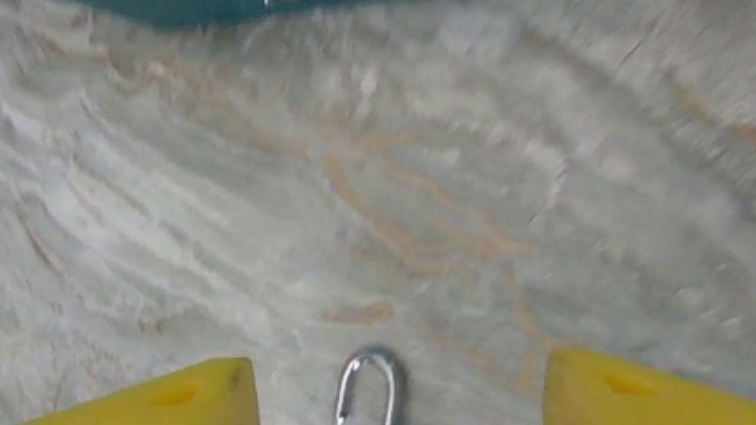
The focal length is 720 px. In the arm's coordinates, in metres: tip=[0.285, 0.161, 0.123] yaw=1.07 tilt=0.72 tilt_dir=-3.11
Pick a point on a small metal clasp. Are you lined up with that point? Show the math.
Small metal clasp: pixel (377, 356)
Where the gripper would land if lowered straight down: (566, 306)
Offset right in the image: about -0.058 m
Offset up in the image: about -0.016 m
Image right, in the arm's axes = (cos(yaw), sin(yaw)) = (cos(1.07), sin(1.07)) = (0.480, 0.877)
Image up, in the arm's axes = (-sin(yaw), cos(yaw)) = (-0.877, 0.480)
Move = offset right * image right + offset up * image up = -0.058 * (0.480, 0.877) + (-0.016) * (-0.877, 0.480) = (-0.014, -0.059) m
New position = tip + move = (0.285, 0.161) + (-0.014, -0.059) = (0.271, 0.102) m
Distance to move = sqrt((-0.014)^2 + (-0.059)^2) = 0.061 m
Lined up (within 0.02 m)? 0.061 >= 0.02, so no
